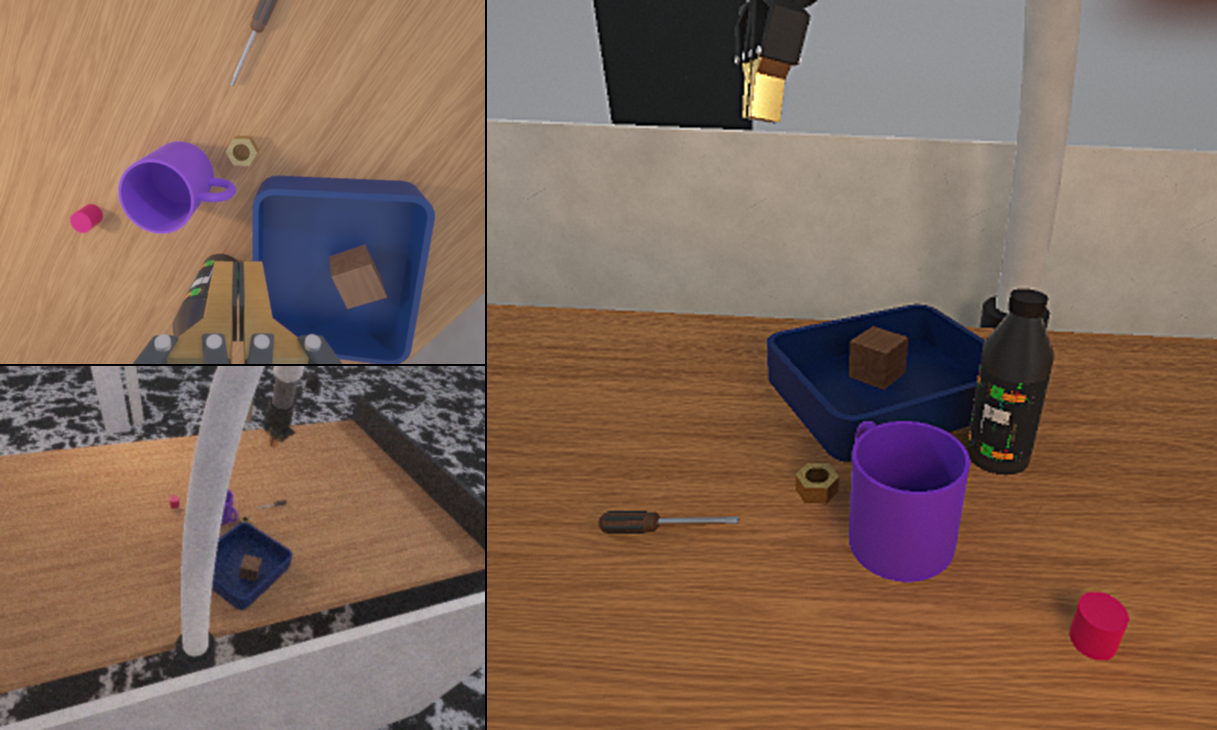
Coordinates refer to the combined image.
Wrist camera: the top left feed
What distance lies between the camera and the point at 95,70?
16.87 inches

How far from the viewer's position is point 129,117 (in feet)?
1.446

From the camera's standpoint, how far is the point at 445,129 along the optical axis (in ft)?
1.253

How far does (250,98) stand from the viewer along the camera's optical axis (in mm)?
407

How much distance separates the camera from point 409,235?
424 mm

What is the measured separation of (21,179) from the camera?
19.64 inches

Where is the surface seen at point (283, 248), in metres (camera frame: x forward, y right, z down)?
(0.459, 0.053, 0.085)

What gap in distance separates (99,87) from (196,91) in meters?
0.122

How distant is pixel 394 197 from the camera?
36.8cm

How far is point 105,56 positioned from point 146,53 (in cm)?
5.2

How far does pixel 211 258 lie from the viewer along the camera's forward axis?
1.552ft

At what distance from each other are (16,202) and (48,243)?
0.074 m

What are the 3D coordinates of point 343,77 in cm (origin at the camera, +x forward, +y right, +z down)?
(38.3, 10.8, -11.2)

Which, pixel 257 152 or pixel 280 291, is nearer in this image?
pixel 257 152

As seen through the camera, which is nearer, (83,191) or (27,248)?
(83,191)

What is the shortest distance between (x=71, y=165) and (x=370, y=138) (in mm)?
379

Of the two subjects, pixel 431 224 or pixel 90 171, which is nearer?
pixel 431 224
